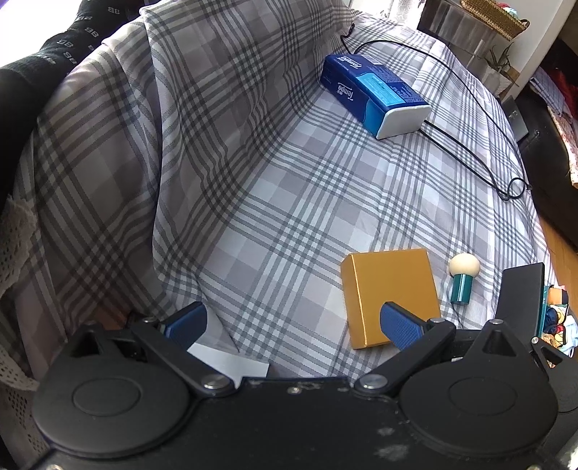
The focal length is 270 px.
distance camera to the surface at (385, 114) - 12.3 inches
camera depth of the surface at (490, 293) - 10.8 inches
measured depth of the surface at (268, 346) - 9.0 inches
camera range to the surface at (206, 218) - 10.1 inches
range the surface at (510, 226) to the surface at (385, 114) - 10.6 inches
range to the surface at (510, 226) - 13.2 inches
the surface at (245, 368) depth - 6.8 inches
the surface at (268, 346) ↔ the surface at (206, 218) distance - 5.3 inches
